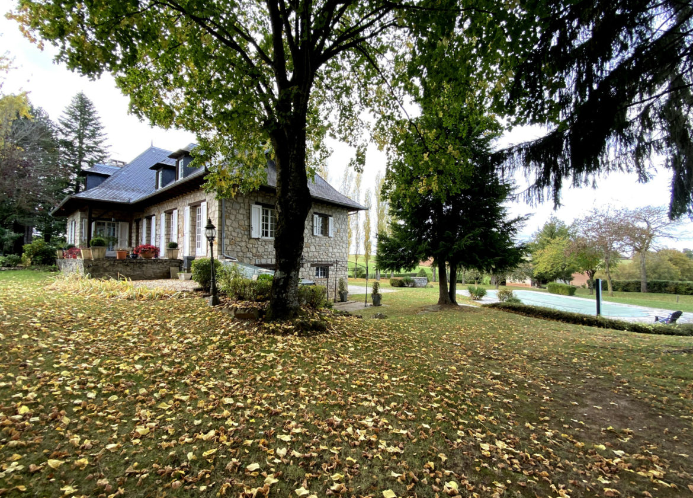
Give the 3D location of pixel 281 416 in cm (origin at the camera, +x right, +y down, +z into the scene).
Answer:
(-60, 153, 258)

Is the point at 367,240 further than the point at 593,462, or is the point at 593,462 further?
the point at 367,240

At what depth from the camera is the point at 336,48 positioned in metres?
5.64

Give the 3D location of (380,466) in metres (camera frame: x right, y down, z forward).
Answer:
(0.26, 1.63, 2.11)

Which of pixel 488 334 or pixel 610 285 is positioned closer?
pixel 488 334

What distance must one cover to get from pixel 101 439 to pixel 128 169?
1871cm

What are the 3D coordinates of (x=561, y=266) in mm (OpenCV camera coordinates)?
(21491, 1749, 28172)

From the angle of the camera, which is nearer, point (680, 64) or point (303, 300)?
point (680, 64)

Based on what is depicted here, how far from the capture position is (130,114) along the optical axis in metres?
5.70

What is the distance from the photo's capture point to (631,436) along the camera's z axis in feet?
8.69

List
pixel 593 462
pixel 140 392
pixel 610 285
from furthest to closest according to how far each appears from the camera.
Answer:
pixel 610 285, pixel 140 392, pixel 593 462

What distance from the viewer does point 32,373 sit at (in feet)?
9.36

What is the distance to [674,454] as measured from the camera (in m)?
2.39

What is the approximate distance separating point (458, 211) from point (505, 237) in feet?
6.33

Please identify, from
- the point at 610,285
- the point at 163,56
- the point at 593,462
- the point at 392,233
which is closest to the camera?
the point at 593,462

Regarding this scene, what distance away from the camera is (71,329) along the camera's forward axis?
426cm

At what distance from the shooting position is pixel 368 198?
27.6 meters

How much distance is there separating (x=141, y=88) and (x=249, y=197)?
5964 millimetres

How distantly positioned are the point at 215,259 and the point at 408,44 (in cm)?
779

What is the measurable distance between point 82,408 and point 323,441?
2.08m

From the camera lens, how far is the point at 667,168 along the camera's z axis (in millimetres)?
3328

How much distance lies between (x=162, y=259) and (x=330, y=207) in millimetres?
8067

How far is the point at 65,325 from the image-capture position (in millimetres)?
4402
